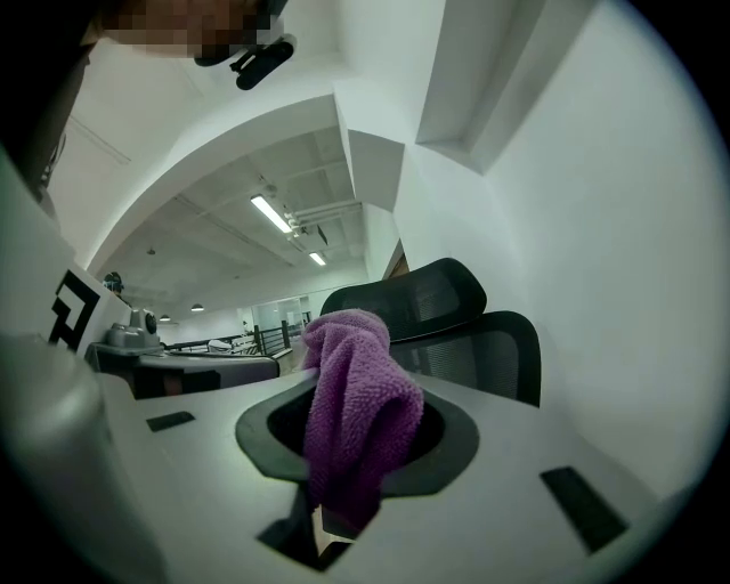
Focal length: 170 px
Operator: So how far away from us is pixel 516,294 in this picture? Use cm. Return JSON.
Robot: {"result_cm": 34.6}
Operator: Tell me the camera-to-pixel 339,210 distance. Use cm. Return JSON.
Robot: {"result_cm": 291.7}
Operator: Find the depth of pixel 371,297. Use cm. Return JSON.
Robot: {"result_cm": 44.0}
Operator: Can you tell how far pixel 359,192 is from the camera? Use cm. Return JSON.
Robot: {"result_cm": 79.1}
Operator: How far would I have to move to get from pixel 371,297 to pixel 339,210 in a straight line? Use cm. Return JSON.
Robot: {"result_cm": 288.1}
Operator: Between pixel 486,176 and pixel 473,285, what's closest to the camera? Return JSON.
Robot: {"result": "pixel 473,285"}
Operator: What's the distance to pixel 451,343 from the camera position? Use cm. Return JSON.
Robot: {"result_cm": 33.3}
